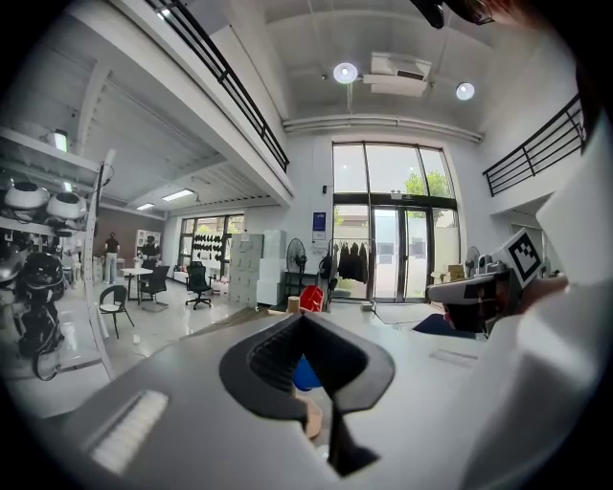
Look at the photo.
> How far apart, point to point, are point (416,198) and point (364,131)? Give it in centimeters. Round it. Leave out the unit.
246
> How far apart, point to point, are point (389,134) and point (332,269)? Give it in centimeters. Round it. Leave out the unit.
422
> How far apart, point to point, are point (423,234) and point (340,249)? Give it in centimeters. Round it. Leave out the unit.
237
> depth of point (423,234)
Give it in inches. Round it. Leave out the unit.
124
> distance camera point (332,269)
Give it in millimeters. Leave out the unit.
3085
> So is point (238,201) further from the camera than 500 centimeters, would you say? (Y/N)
N
